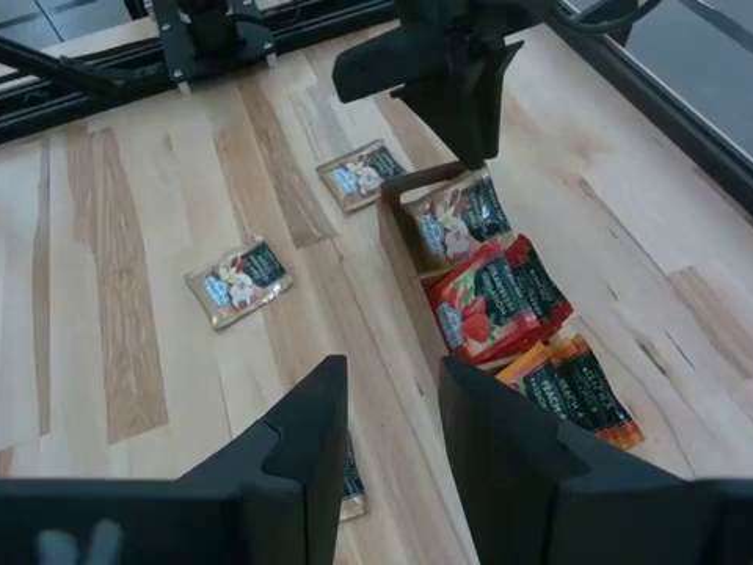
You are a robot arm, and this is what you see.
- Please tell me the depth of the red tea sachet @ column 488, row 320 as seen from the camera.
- 0.328m
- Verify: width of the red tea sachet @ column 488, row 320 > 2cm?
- yes
